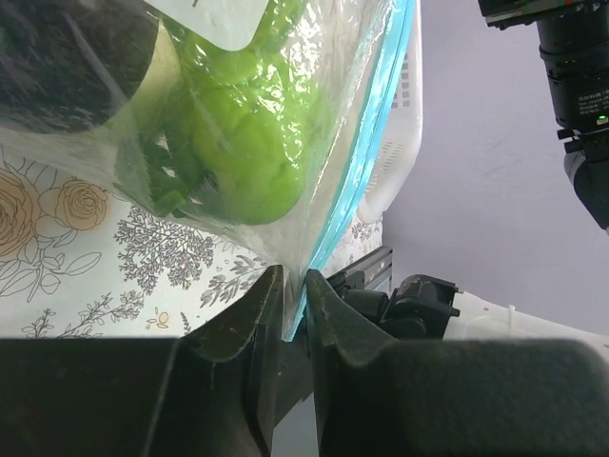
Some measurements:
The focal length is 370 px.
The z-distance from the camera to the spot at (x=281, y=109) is 12.2 centimeters.
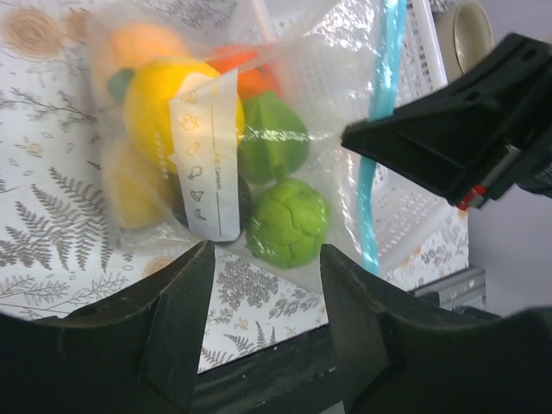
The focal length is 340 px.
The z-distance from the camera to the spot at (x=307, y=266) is 28.6 centimeters.
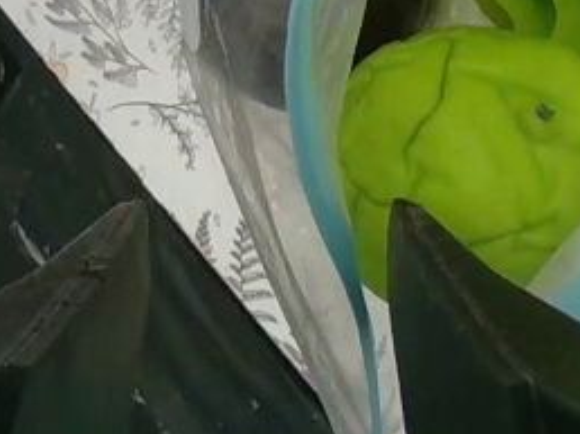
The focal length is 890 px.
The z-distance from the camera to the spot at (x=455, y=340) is 9.4 centimeters.
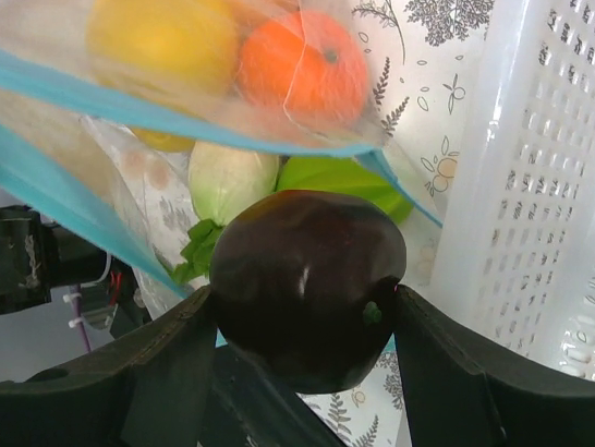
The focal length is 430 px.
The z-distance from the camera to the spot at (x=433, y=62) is 24.6 centimeters.
